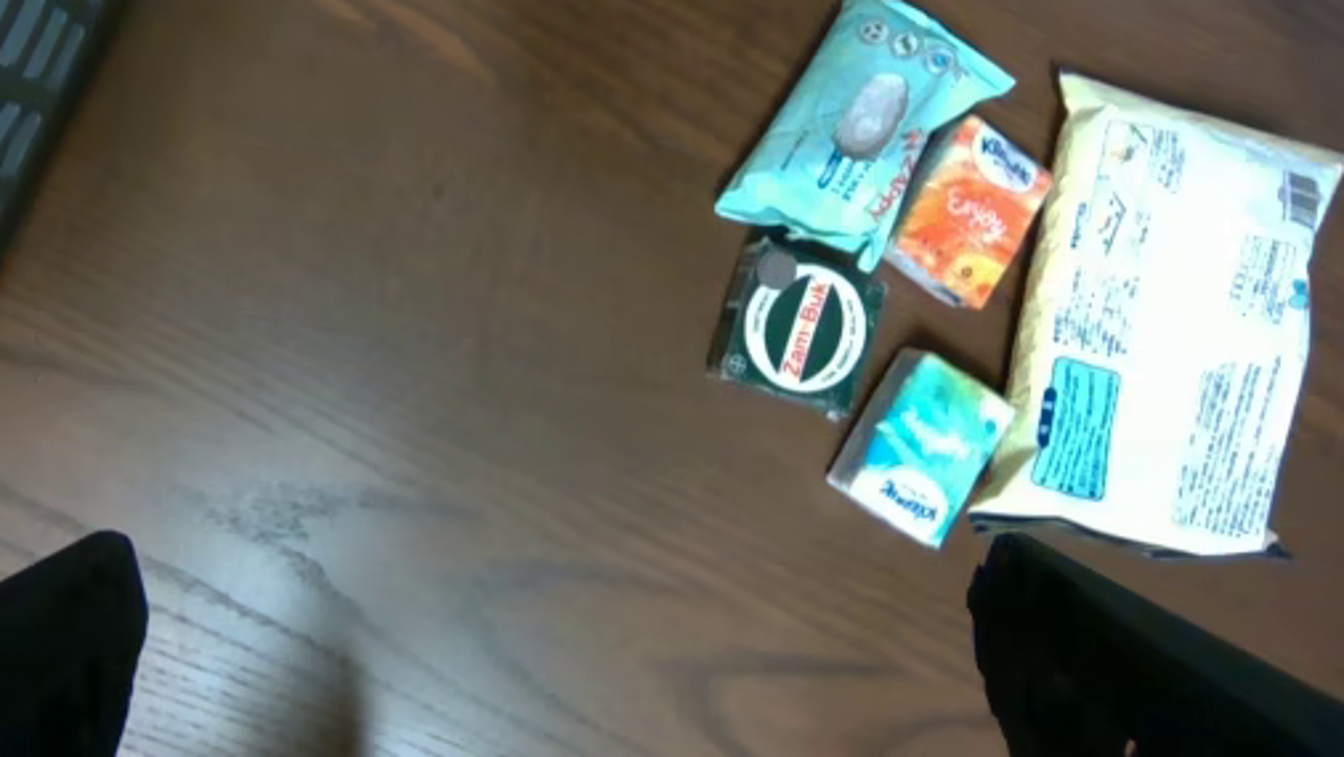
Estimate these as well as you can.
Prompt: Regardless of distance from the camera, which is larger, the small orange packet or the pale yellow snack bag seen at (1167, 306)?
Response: the pale yellow snack bag

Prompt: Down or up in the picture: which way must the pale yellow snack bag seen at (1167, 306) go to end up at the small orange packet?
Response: up

